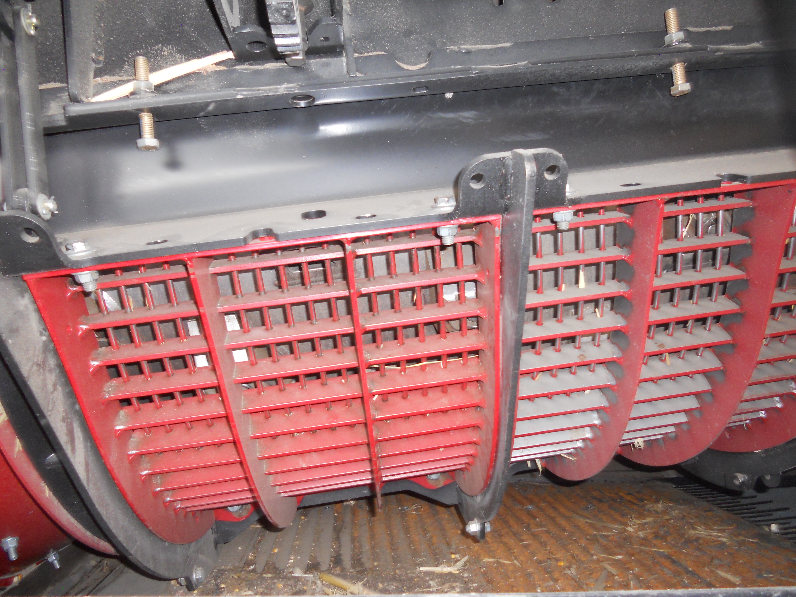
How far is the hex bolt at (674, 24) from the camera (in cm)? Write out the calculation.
Edges: (673, 7), (673, 45)
True span ≈ 4.0 cm
Span in the image = 45 - 7 = 38 px
Focal length ≈ 620 px
Depth = focal length · true span / span in the image = 620 · 4.0 / 38 = 65.3 cm
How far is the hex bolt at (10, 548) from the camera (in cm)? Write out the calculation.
Edges: (10, 536), (10, 561)
True span ≈ 3.3 cm
Span in the image = 561 - 536 = 25 px
Depth = focal length · true span / span in the image = 620 · 3.3 / 25 = 81.8 cm
